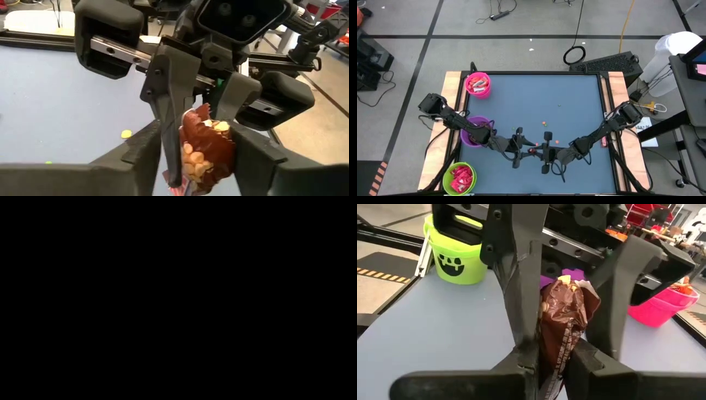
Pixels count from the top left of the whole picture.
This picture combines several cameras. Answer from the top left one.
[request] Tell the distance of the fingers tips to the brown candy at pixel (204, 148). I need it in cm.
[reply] roughly 2.3 cm
